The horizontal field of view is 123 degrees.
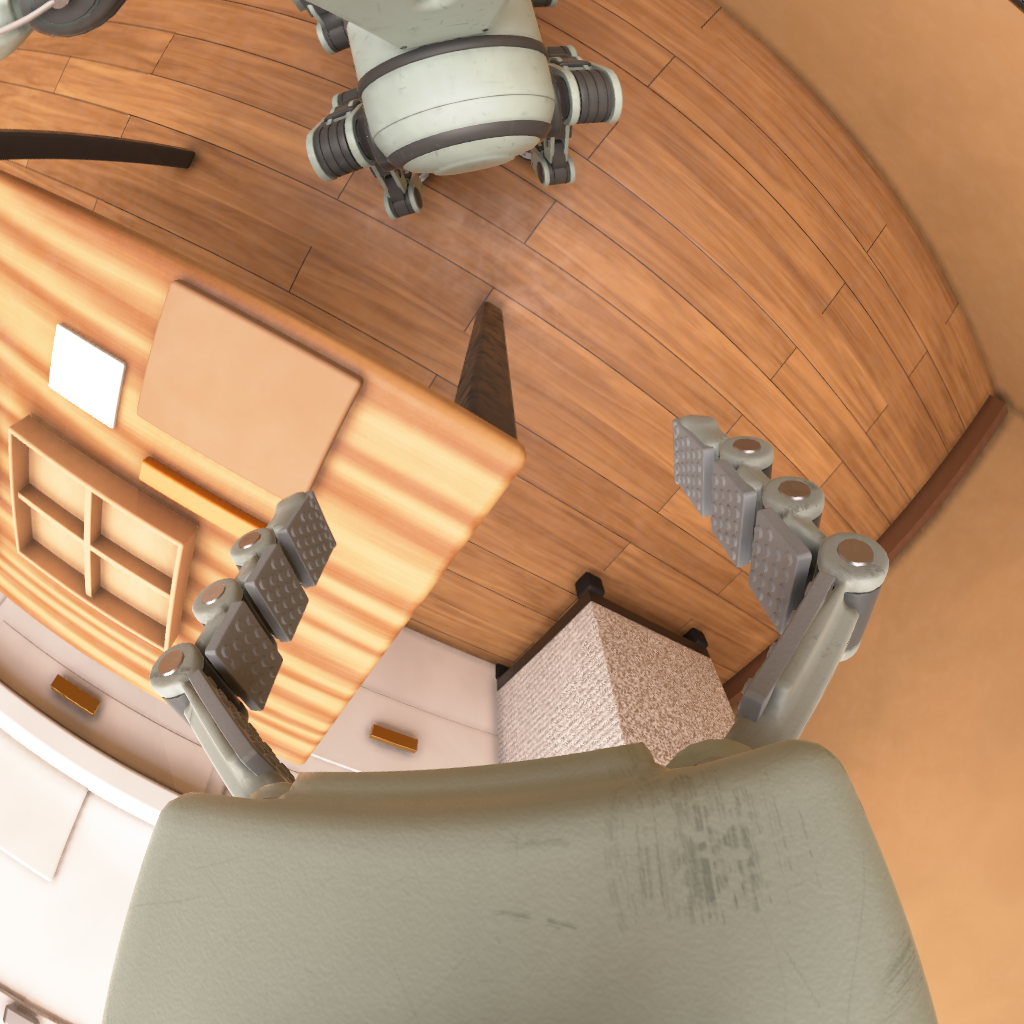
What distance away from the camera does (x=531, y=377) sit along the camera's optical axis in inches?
45.99

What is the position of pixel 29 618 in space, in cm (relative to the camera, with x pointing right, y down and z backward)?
(-119.8, 26.4, -72.6)

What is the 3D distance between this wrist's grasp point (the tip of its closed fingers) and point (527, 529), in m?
1.262

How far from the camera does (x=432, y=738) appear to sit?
1294mm

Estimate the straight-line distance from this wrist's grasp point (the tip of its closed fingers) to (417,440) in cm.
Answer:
20.6

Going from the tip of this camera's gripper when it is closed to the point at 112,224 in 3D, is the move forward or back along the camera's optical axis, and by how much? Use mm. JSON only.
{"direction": "forward", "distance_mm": 85}

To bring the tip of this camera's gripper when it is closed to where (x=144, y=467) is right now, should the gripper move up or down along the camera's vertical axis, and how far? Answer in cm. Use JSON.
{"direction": "up", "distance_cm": 2.9}

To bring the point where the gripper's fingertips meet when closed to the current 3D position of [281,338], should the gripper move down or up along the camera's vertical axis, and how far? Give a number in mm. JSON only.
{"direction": "up", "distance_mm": 109}

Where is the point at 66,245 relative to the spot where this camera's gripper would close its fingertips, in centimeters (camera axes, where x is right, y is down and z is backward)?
(-36.3, -21.1, -7.6)

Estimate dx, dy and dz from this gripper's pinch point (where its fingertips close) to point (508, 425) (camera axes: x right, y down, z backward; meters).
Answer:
(0.003, -0.064, -0.247)

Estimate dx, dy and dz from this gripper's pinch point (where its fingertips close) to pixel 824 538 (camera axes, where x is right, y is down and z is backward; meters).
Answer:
(0.069, 0.014, 0.067)

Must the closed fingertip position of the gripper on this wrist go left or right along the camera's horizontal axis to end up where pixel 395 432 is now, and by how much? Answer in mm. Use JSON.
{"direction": "left", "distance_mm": 79}

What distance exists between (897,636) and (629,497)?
3.907 ft

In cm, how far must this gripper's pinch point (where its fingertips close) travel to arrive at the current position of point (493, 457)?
20.4

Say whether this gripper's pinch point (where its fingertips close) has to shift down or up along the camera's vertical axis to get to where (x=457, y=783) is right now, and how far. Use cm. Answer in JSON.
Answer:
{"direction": "down", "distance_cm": 3.9}

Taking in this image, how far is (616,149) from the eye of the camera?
2.842 ft

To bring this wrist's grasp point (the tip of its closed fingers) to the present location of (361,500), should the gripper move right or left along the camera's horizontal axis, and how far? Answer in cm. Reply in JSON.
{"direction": "left", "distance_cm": 11.3}

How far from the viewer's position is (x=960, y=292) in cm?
94.6

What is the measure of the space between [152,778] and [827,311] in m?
2.065

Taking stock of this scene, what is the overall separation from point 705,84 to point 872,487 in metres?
1.401
